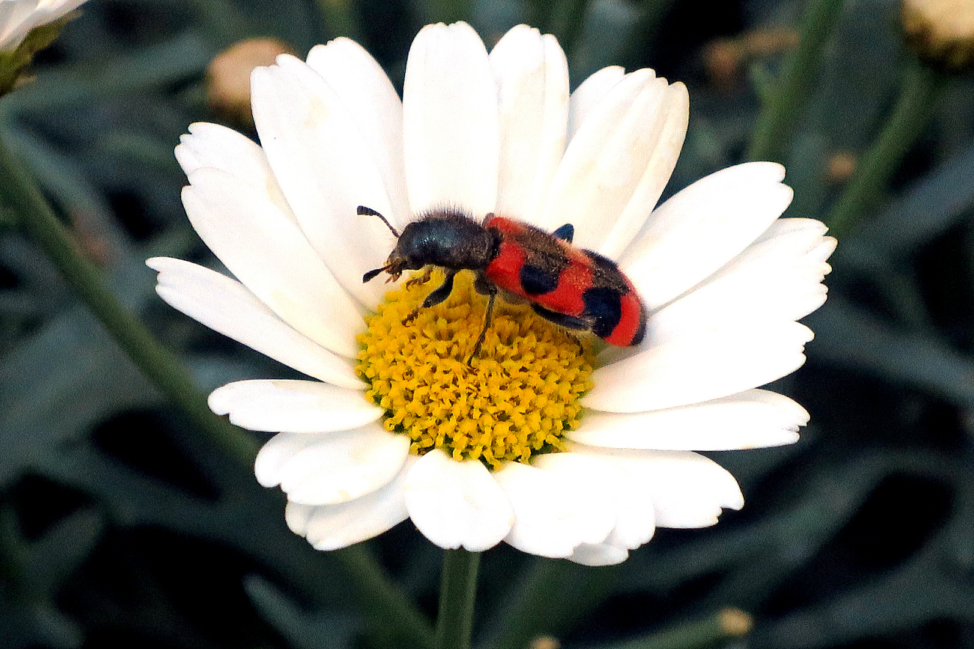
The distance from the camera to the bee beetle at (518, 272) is 8 cm.
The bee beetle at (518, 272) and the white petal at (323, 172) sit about 1 cm from each other.
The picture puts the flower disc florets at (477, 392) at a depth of 8 cm.
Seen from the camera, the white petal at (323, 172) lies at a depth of 8 cm.
